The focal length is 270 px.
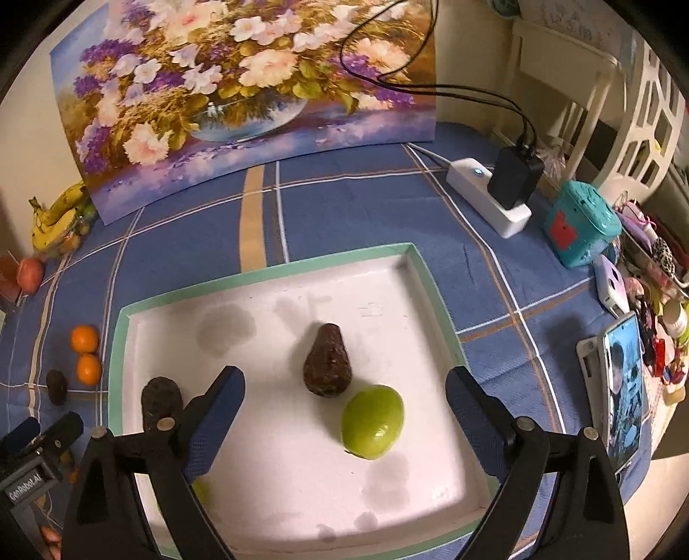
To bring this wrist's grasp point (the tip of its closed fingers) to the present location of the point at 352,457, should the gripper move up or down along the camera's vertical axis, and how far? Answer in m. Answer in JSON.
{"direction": "down", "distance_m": 0.077}

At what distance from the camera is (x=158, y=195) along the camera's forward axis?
0.32m

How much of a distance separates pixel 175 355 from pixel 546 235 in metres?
0.43

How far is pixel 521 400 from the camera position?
0.17 meters

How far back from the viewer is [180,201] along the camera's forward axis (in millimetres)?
314

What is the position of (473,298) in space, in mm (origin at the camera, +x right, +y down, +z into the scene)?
(119, 2, 221)

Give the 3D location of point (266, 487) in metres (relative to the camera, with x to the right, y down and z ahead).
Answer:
(-0.056, 0.140, 0.150)

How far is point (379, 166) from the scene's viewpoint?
0.32 m

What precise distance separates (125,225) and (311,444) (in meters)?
0.41

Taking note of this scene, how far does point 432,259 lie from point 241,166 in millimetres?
295

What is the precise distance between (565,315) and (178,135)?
1.746 feet

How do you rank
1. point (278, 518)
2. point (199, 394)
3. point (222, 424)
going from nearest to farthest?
point (222, 424)
point (278, 518)
point (199, 394)

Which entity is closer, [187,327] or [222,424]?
[222,424]

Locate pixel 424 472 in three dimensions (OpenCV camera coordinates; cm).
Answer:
(5.8, 12.7, 15.2)

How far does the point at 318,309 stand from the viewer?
0.22 metres

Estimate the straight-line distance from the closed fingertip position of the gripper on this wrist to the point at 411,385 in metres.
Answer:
0.08

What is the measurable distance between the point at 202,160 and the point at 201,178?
3.0 centimetres

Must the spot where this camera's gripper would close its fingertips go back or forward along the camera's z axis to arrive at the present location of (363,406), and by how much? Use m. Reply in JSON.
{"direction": "forward", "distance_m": 0.020}

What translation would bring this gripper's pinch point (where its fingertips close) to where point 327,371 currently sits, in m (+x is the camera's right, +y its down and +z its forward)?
(-0.011, 0.012, 0.035)

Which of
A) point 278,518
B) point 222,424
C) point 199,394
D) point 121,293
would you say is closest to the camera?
point 222,424

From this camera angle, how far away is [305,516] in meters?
0.14

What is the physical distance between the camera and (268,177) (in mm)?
319

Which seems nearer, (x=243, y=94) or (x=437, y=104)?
(x=243, y=94)

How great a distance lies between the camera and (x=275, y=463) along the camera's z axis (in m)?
0.16

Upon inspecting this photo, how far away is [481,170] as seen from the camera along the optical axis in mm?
274

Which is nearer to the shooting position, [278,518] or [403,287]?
[278,518]

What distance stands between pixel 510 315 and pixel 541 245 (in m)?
0.12
